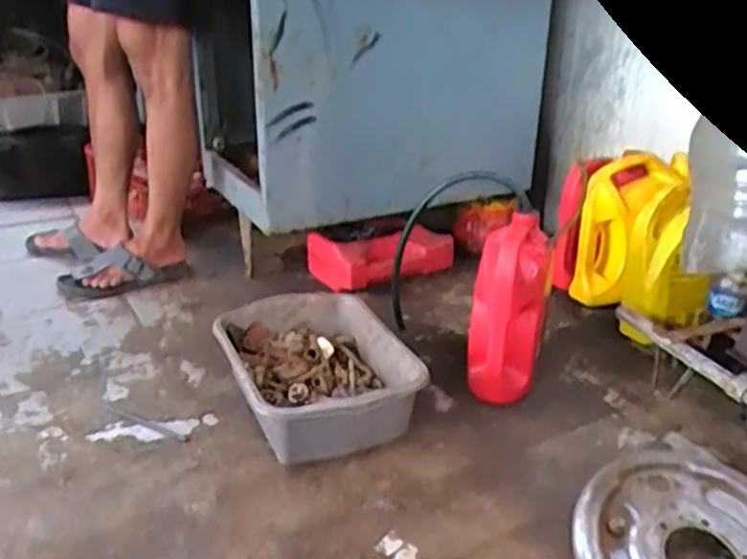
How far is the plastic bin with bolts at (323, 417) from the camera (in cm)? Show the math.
Edge pixels: (289, 293), (367, 449)
True span ≈ 27.7 cm
Span in pixels = √((367 − 289)² + (449 − 293)²) = 174 px
Focal length ≈ 750 px
Depth = focal length × true span / span in pixels = 750 × 27.7 / 174 = 119.4 cm
